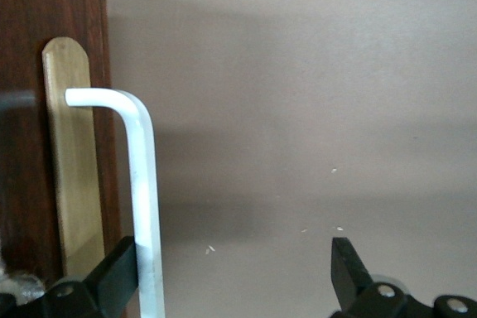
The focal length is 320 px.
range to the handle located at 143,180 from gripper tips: 6.4 centimeters
